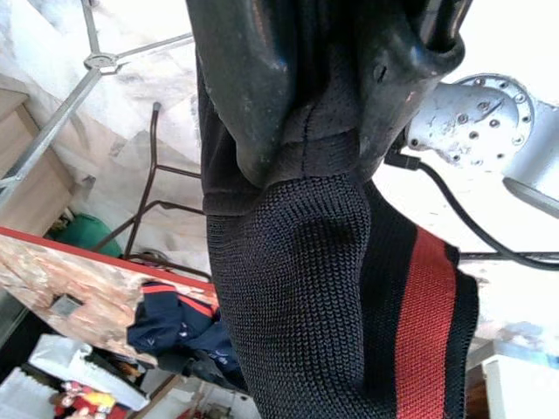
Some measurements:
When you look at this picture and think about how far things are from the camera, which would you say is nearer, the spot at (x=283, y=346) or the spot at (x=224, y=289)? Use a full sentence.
Between the spot at (x=224, y=289) and the spot at (x=283, y=346), the nearer to the camera turns out to be the spot at (x=283, y=346).
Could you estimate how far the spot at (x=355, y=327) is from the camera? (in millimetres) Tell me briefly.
The spot at (x=355, y=327) is at a depth of 68 millimetres.
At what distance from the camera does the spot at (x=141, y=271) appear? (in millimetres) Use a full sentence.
The spot at (x=141, y=271) lies at roughly 790 millimetres from the camera.
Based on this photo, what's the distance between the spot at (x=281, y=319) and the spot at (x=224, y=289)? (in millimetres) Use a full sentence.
The 3D distance between the spot at (x=281, y=319) and the spot at (x=224, y=289) comes to 27 millimetres.
